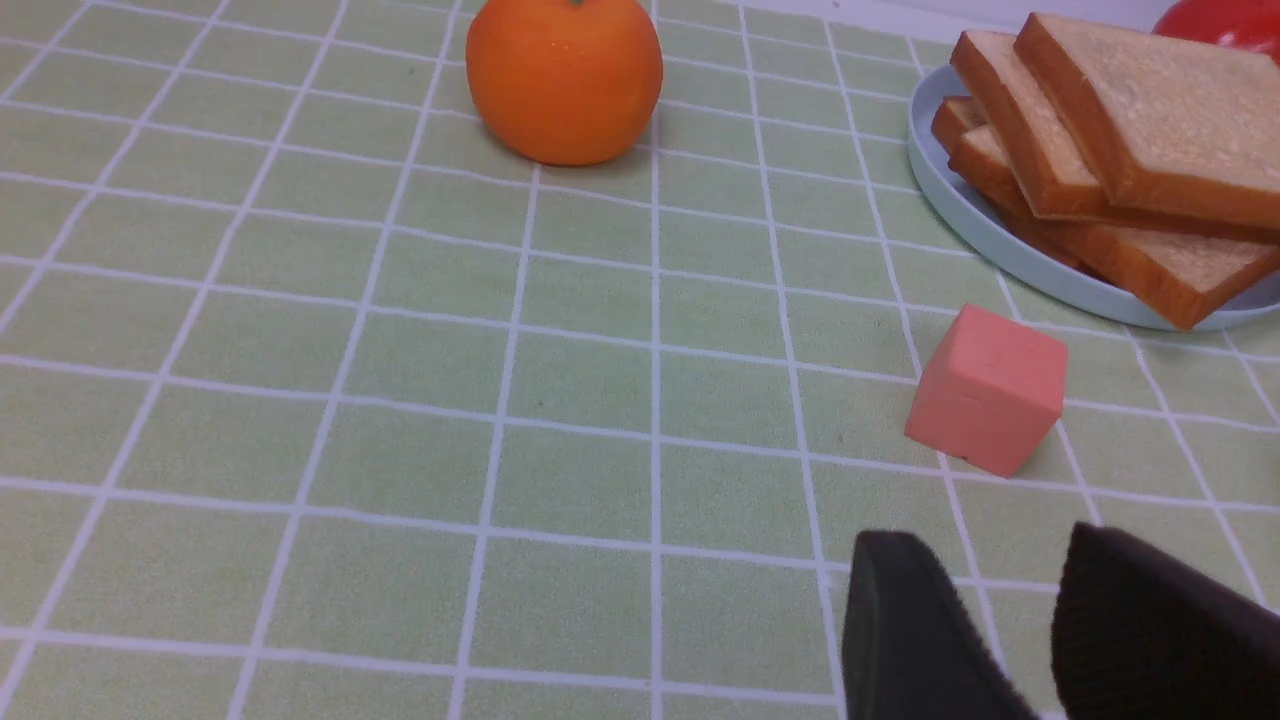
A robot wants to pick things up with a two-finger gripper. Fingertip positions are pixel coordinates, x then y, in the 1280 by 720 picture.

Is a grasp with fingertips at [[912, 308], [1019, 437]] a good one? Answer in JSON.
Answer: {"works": false, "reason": "finger_hits_object"}

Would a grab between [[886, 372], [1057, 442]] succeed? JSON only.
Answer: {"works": true}

